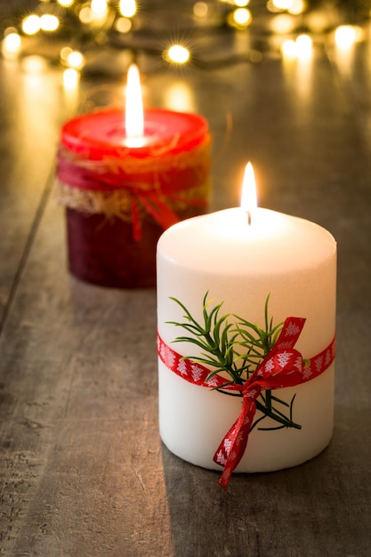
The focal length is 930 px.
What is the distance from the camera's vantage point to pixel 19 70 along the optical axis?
2143 millimetres

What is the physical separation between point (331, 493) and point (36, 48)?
1.78 meters

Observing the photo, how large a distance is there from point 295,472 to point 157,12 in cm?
197

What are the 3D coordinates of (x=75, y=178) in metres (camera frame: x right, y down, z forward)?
(-0.13, -0.12, 1.12)

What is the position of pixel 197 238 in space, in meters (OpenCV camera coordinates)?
(0.01, -0.03, 0.78)

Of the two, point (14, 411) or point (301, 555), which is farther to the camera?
point (14, 411)

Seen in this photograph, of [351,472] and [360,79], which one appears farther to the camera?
[360,79]

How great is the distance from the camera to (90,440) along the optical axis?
2.81 feet

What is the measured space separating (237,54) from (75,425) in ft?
4.97

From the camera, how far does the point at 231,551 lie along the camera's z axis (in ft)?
2.31

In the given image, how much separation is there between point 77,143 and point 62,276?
19 centimetres

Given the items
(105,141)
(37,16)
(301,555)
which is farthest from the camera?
(37,16)

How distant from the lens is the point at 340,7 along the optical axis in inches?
101

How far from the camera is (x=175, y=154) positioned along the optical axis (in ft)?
3.59

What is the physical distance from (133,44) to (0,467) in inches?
64.6

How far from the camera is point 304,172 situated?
152 centimetres

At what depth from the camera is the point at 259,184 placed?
1480mm

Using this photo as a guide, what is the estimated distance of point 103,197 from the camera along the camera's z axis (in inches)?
43.6

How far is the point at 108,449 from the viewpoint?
84 centimetres

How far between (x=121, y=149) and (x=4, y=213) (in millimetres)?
363

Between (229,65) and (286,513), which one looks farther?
(229,65)

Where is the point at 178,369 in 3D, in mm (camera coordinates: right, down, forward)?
(-6, 77, 781)

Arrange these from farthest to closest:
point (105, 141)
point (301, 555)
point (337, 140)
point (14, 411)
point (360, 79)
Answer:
point (360, 79) → point (337, 140) → point (105, 141) → point (14, 411) → point (301, 555)
